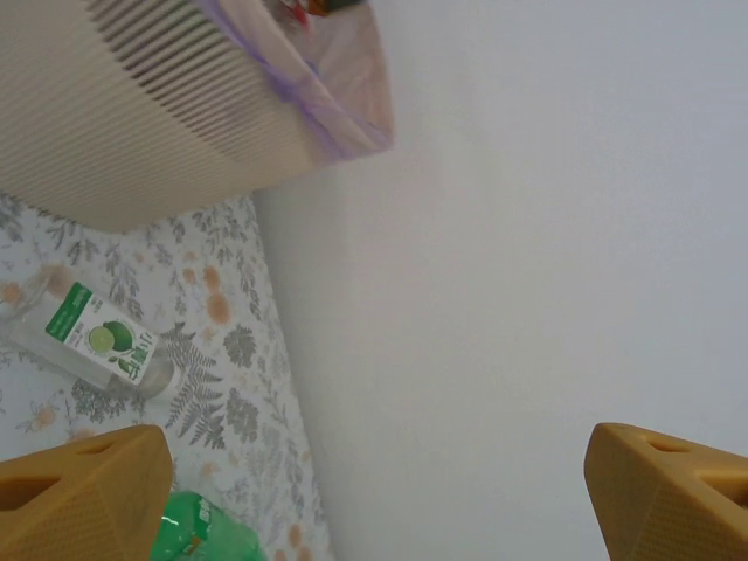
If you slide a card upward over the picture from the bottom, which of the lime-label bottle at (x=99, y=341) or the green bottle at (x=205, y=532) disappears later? The lime-label bottle
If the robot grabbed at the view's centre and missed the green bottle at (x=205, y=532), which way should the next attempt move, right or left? Left
